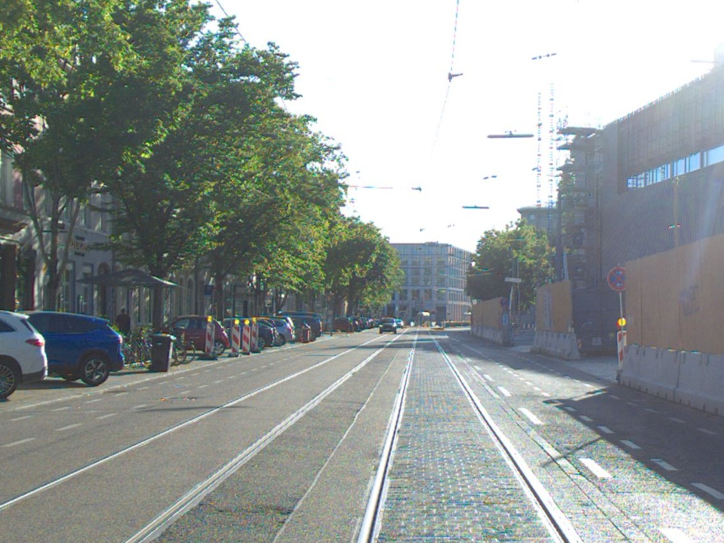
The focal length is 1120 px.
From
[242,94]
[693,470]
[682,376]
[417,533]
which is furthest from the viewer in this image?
[242,94]

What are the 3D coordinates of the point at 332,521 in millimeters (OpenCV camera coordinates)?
(-225, 1809, 8475)

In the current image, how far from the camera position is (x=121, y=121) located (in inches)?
1140

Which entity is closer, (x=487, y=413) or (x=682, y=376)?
(x=487, y=413)

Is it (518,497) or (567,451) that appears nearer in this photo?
(518,497)

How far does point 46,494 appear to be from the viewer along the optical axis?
31.6 ft

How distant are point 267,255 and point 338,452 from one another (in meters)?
39.7

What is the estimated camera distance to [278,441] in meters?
14.0

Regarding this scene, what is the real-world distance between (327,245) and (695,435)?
2453 inches

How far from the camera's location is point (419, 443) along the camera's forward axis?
13.8 m

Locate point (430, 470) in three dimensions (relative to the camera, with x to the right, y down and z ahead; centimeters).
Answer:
(68, 191, 1117)

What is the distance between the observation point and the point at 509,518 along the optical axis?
27.9 feet

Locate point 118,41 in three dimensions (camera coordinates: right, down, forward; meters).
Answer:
(-3.49, -3.16, 16.58)

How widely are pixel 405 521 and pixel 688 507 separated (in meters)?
2.43

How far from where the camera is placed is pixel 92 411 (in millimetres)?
19337

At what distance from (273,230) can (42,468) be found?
41358mm

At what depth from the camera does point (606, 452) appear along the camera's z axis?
503 inches

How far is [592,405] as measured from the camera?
20.8 meters

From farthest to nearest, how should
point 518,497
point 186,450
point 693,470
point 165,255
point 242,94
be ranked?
1. point 165,255
2. point 242,94
3. point 186,450
4. point 693,470
5. point 518,497

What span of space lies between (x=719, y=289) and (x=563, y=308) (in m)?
26.4

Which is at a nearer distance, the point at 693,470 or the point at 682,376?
the point at 693,470

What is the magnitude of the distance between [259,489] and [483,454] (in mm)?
3516

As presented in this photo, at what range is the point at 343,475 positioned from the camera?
1090 centimetres
